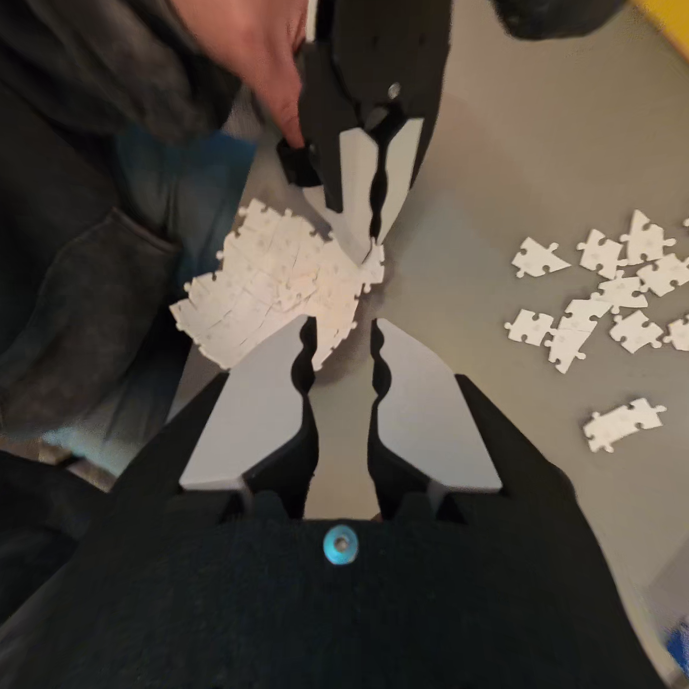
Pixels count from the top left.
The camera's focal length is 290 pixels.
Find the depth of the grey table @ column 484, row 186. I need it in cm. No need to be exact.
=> 24 centimetres from the camera.
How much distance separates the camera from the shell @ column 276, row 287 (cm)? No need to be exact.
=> Close to 24 centimetres.
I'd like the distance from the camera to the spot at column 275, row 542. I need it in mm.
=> Its depth is about 49 millimetres.
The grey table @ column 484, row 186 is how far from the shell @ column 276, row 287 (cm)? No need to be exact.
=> Roughly 19 centimetres in a straight line.
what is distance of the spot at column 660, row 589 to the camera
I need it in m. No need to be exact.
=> It's about 0.27 metres away.
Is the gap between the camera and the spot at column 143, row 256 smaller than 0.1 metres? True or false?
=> False.
